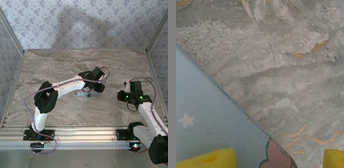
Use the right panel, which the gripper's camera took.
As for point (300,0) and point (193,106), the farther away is point (300,0).
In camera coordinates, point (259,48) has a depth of 17 centimeters.
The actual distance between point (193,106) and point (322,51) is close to 12 centimeters.
